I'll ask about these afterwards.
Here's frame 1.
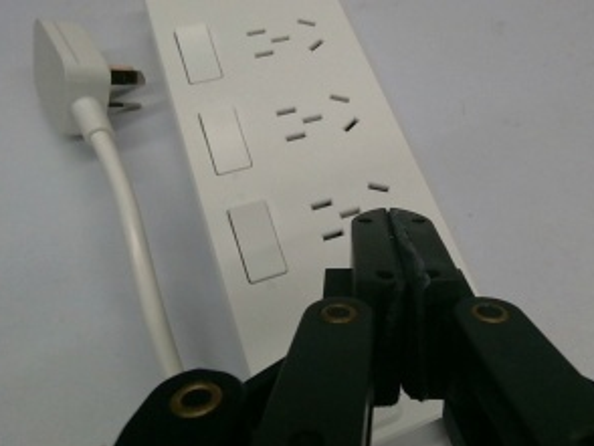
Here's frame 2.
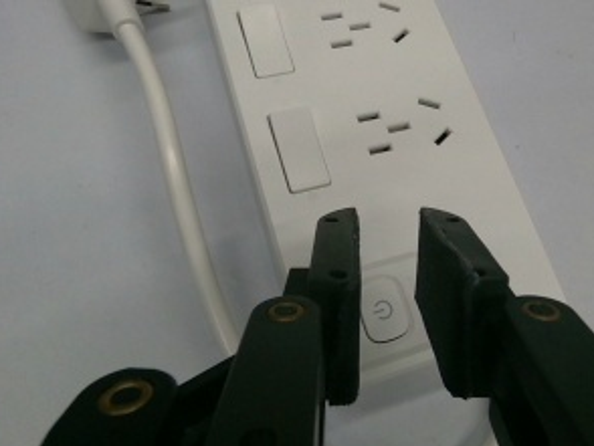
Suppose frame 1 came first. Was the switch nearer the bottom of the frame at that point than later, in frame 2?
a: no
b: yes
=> b
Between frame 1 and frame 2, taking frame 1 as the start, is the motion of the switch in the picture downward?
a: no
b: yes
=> a
